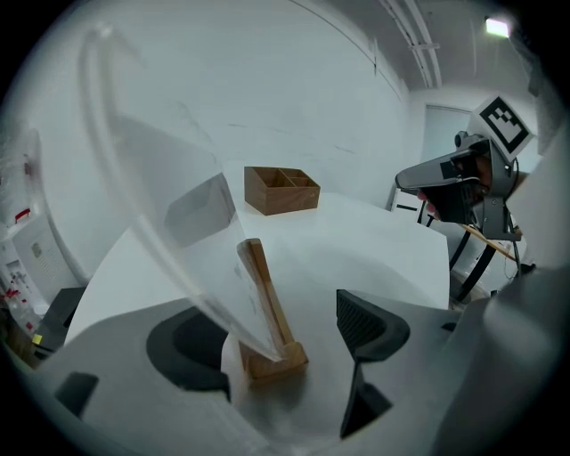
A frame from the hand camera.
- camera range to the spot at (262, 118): 56.7 centimeters.
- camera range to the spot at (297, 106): 61.8 centimeters.
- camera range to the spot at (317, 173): 89.7 centimeters.
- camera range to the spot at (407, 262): 22.1 centimeters.
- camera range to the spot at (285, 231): 28.7 centimeters.
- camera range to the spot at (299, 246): 24.4 centimeters.
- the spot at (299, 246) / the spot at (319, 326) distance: 13.9 centimeters.
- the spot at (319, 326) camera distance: 12.8 centimeters.
